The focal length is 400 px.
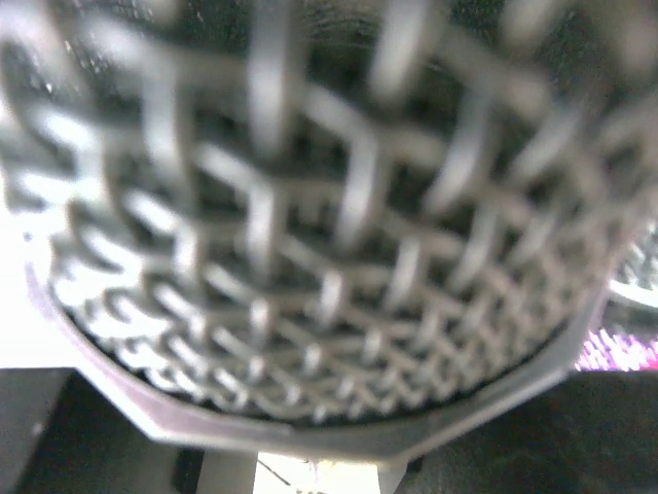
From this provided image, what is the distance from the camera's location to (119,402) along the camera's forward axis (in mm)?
32

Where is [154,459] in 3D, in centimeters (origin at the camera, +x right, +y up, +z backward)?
(-1.2, -1.6, -3.0)

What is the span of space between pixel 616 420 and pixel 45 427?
1.77 inches

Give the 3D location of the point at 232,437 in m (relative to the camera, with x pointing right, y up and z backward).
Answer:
(-0.007, -0.015, -0.032)

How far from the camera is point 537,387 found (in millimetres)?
32

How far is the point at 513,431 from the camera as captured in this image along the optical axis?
0.032 m

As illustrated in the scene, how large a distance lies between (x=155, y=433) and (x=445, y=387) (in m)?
0.023

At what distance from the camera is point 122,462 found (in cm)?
3.1

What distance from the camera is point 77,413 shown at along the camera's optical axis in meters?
0.032

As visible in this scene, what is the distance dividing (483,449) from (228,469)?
0.032m

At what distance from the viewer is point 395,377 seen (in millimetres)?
40

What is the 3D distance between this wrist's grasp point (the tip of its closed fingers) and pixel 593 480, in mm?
122

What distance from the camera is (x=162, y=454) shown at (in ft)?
0.098

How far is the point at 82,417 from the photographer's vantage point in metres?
0.032

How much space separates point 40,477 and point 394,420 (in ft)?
0.102

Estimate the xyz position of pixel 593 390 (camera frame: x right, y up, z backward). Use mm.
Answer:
(23, -12, -33)

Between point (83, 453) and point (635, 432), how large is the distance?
1.67 inches

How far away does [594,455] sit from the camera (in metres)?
0.030
